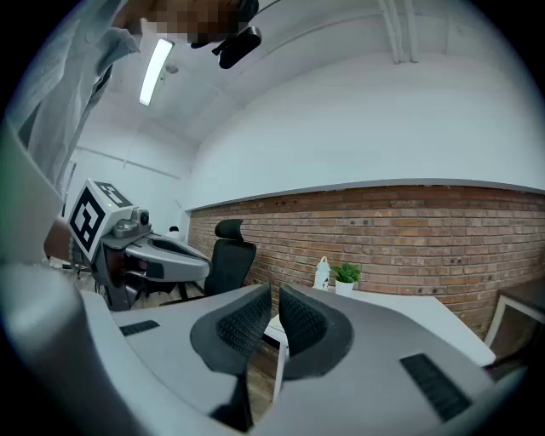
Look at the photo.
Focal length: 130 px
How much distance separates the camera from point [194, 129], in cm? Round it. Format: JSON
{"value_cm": 235}
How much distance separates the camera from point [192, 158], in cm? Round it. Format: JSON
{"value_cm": 280}
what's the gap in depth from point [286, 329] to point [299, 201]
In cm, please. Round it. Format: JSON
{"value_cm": 100}
